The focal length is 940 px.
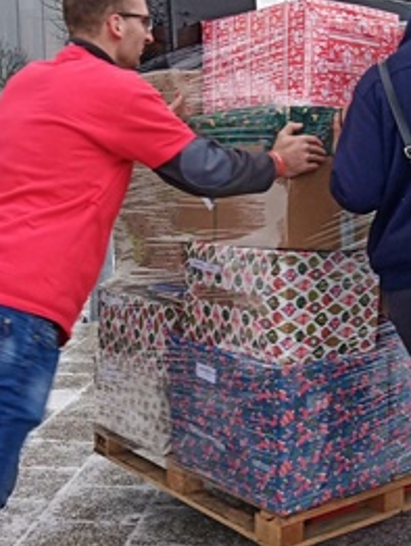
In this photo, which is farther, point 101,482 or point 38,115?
point 101,482

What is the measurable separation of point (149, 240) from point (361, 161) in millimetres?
1572

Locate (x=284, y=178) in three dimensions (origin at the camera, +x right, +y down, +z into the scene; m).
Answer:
(0.27, -0.32, 3.13)

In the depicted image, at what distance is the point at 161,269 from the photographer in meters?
4.20

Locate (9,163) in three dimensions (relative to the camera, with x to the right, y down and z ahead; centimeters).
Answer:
(-54, -31, 267)

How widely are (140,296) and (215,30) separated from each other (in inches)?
46.3

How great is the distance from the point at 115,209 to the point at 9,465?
0.78 m

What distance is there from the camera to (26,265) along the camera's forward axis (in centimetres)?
259

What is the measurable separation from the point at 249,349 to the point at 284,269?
350 mm

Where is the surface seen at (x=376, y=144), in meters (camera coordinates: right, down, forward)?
(0.53, -0.39, 2.87)

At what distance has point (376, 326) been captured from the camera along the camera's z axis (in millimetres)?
3627

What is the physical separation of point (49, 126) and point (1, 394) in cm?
75

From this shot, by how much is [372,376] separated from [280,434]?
0.47 metres

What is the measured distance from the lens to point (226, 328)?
3627 mm

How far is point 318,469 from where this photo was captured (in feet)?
11.4

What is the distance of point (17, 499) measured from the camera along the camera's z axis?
456 centimetres

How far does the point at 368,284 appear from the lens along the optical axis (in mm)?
3572

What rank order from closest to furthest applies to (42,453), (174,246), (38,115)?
(38,115)
(174,246)
(42,453)

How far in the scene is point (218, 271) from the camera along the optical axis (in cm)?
364

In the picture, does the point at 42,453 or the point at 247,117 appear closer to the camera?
the point at 247,117

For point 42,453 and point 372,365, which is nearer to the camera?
point 372,365

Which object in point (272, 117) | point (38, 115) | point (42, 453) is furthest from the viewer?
point (42, 453)

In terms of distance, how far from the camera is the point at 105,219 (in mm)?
2729
